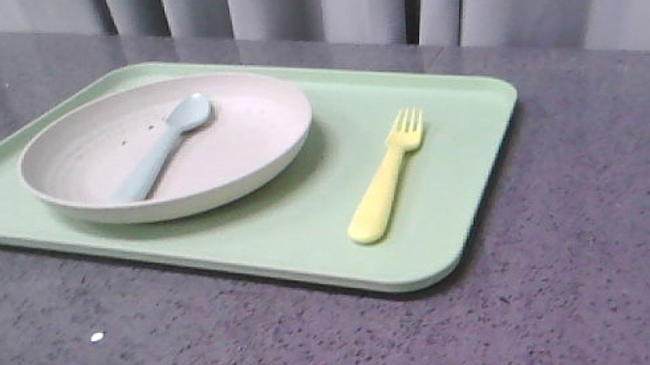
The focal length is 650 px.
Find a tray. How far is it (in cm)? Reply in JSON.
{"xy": [281, 231], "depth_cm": 39.8}
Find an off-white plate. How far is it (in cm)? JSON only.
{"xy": [78, 159], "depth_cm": 47.3}
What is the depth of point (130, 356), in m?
0.324
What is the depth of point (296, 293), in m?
0.355
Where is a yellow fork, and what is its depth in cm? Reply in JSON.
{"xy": [370, 219], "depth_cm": 39.0}
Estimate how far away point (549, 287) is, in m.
0.345
